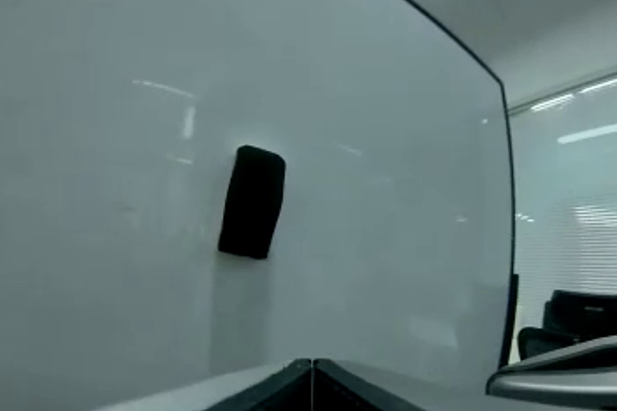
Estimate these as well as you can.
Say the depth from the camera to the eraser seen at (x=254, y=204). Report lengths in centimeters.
25.8 centimeters or so.

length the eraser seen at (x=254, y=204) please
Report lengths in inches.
Maybe 4.4 inches.

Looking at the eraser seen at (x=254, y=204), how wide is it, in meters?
I'd estimate 0.053 meters.

